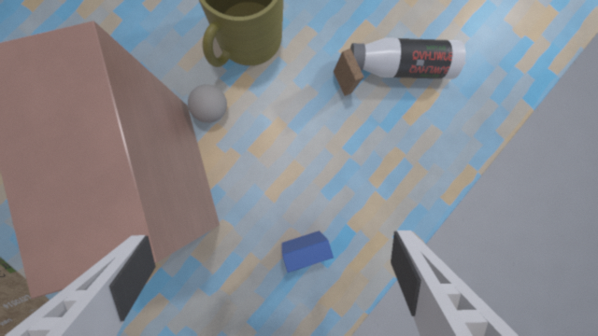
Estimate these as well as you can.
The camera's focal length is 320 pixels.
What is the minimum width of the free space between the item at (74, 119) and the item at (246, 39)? About 5 centimetres
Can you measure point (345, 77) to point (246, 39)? About 12 centimetres
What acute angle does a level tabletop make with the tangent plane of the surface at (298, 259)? About 0 degrees
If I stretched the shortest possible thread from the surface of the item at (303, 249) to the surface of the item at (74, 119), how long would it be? About 7 centimetres
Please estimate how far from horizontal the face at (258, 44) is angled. About 89 degrees
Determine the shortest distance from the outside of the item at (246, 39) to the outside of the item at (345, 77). About 7 centimetres
